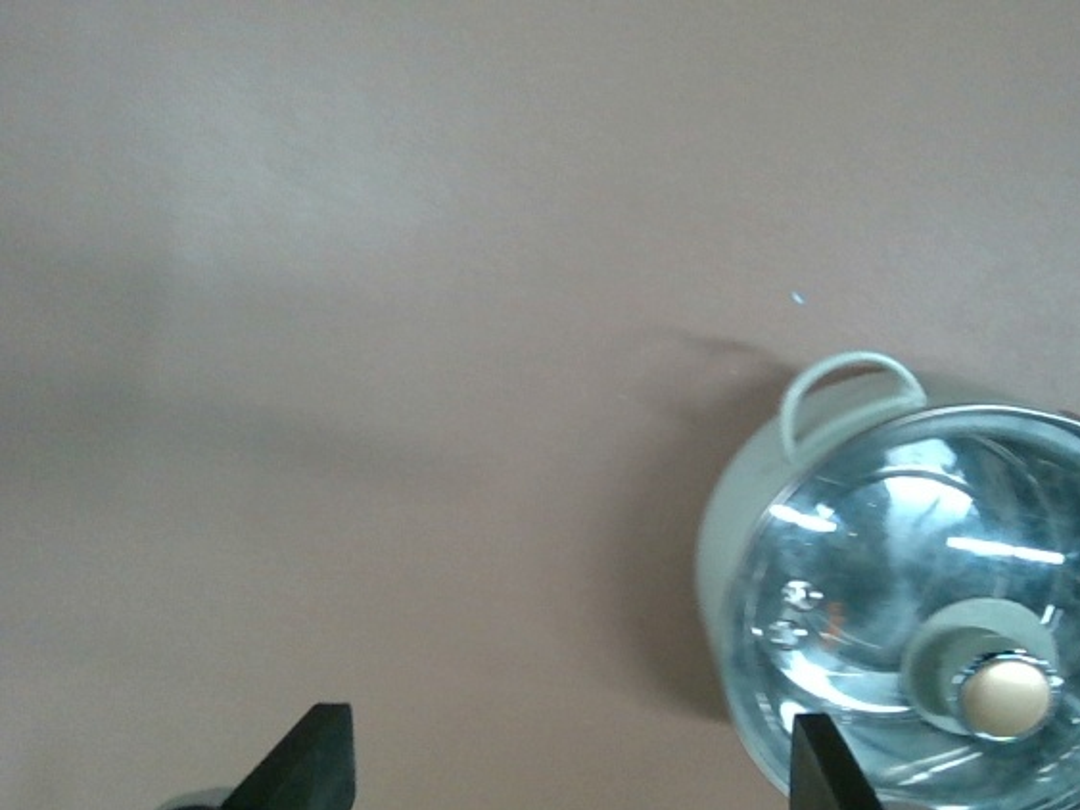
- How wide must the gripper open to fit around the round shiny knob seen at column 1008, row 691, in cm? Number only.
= 3.9
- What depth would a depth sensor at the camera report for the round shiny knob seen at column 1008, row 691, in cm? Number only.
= 31.2
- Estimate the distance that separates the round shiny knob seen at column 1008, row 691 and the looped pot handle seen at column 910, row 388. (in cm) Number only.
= 14.3
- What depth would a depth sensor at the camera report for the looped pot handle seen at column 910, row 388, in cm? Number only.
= 35.8
